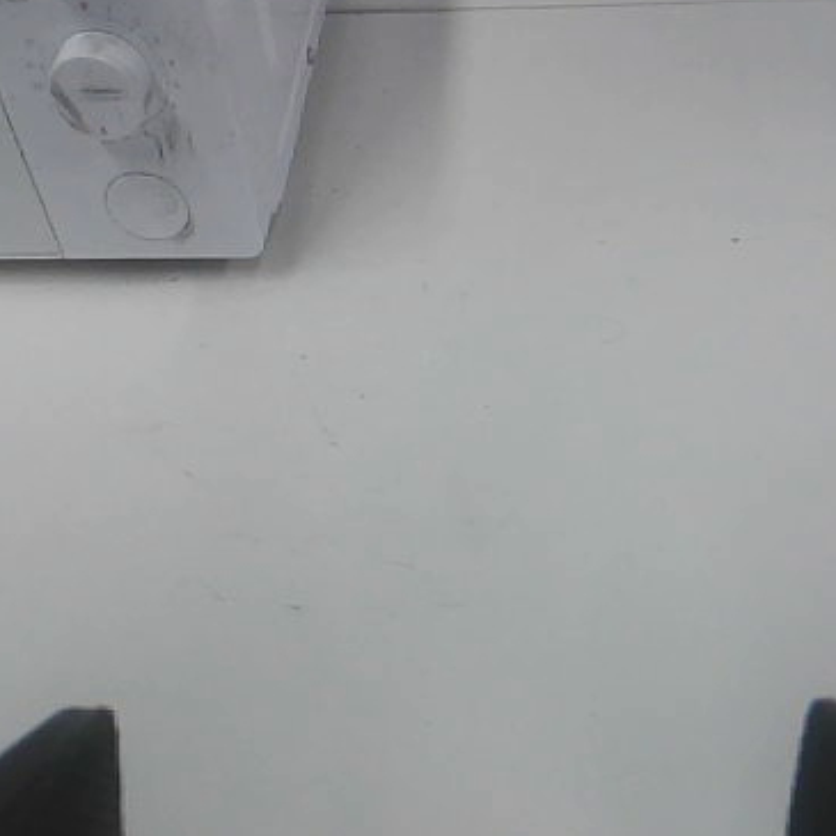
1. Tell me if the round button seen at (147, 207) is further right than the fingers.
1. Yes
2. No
2. No
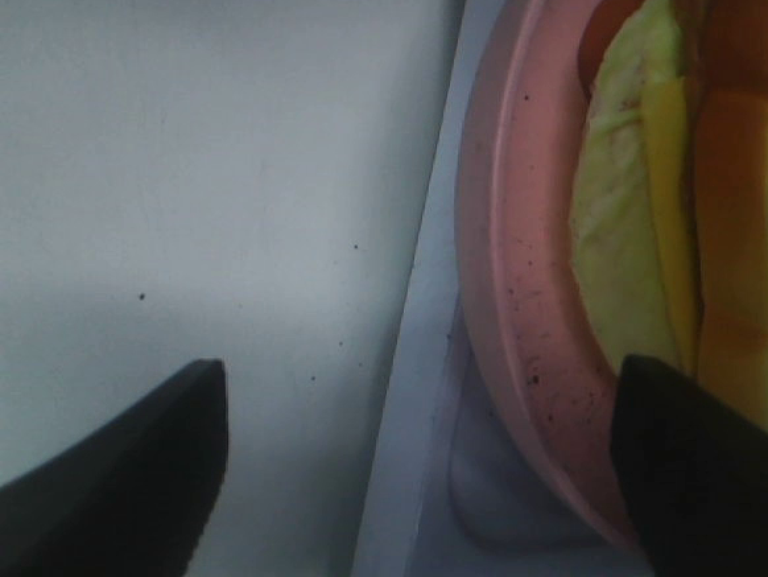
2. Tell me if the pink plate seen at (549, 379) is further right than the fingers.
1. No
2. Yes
2. Yes
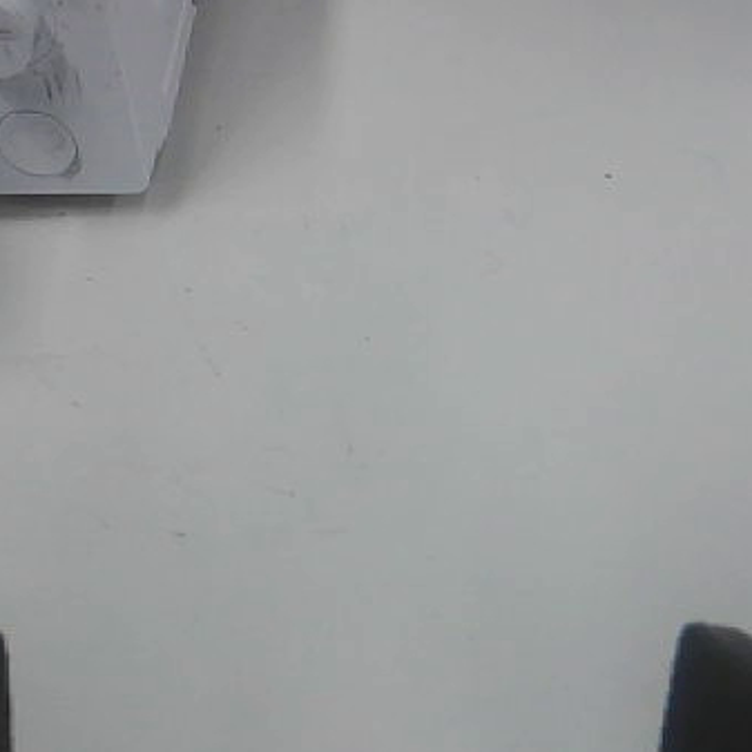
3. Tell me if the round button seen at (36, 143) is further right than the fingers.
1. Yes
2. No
2. No
